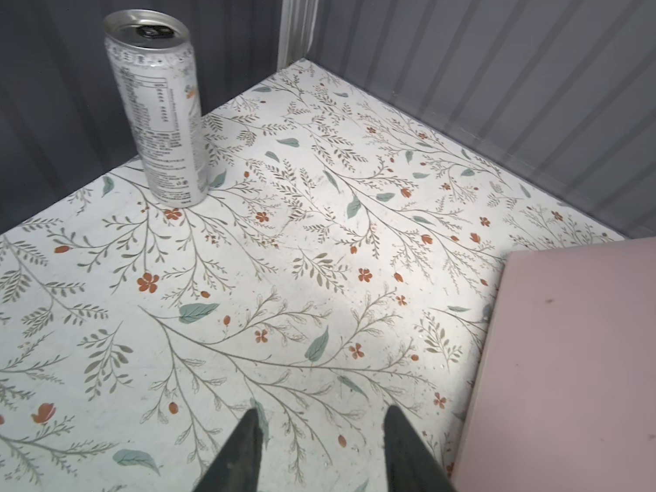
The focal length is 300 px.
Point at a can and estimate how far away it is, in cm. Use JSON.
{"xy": [147, 38], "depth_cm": 20.2}
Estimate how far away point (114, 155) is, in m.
0.35
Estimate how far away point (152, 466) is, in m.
0.20
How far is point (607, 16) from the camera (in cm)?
36.9
